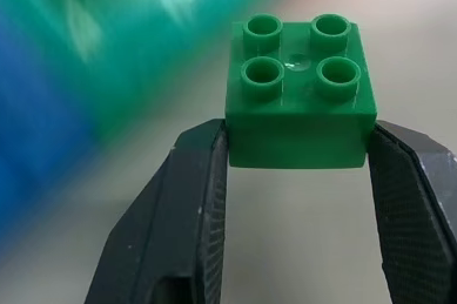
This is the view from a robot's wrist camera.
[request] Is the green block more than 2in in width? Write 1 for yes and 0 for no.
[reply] 0
